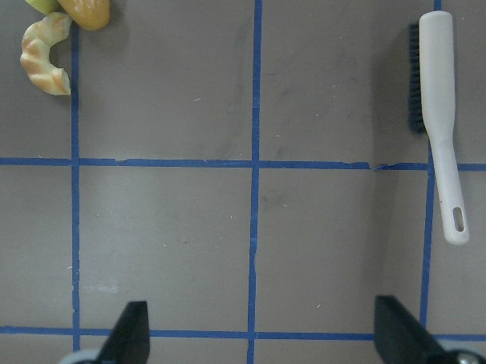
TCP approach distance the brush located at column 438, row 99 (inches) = 11.6
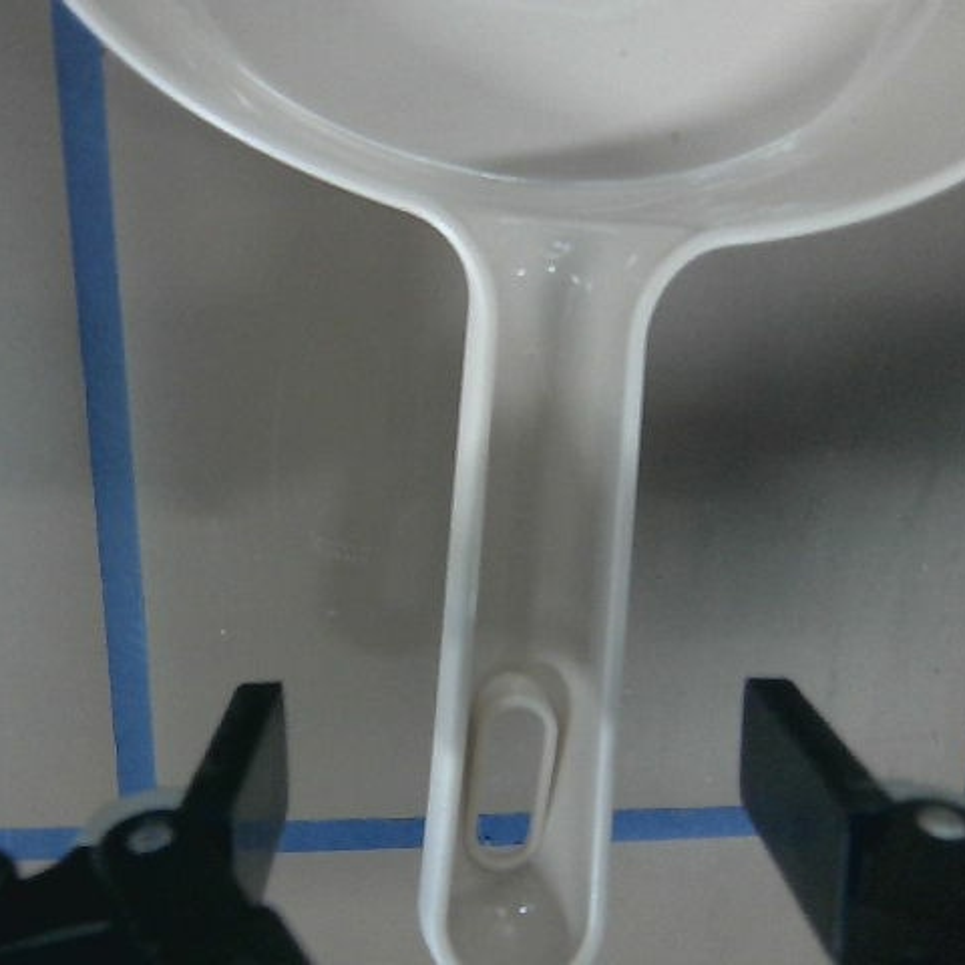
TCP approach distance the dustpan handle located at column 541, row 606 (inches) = 1.8
